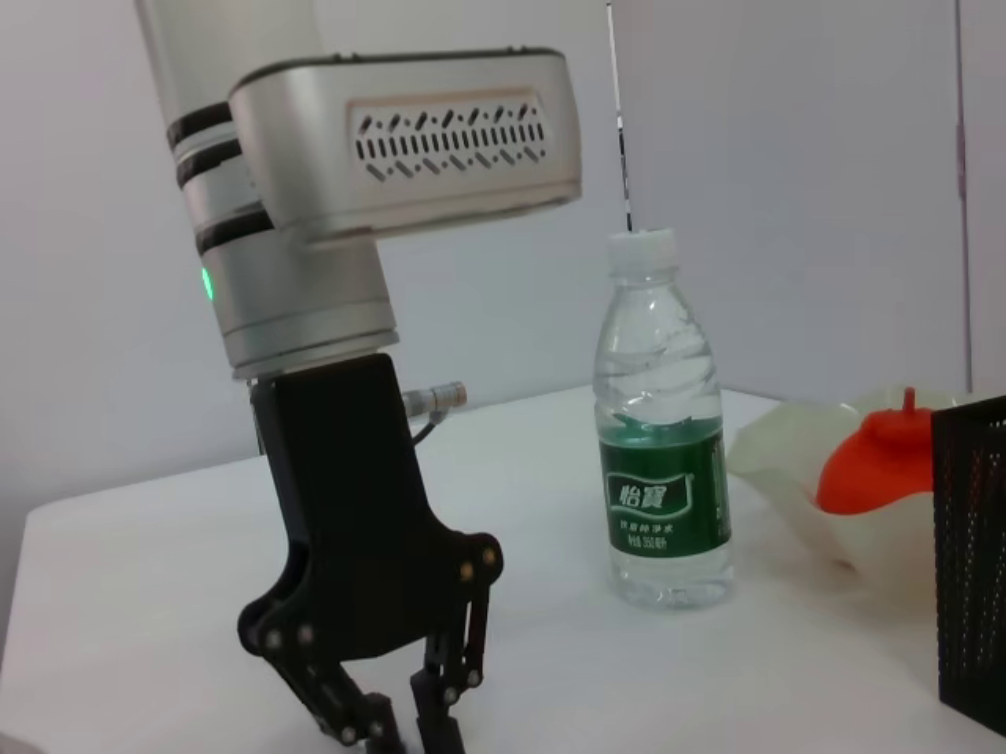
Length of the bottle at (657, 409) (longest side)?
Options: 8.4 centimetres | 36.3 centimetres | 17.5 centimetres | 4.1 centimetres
17.5 centimetres
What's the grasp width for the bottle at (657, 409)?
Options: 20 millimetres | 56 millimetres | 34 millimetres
56 millimetres
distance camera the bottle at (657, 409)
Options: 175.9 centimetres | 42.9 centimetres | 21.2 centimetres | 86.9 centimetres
42.9 centimetres
